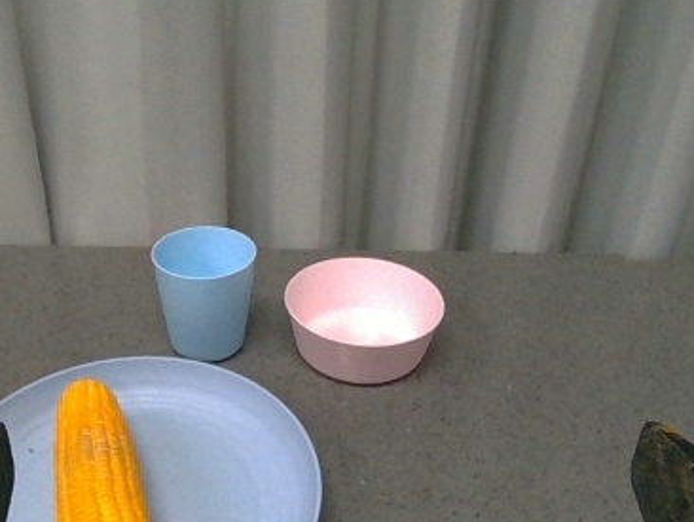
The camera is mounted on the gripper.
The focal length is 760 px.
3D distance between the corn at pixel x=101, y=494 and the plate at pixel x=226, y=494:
0.089 m.
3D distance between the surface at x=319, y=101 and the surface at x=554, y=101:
0.207 m.
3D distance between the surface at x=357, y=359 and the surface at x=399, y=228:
0.245 m.
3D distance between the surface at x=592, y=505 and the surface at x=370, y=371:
0.164 m.
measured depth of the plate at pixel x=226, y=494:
0.446 m.
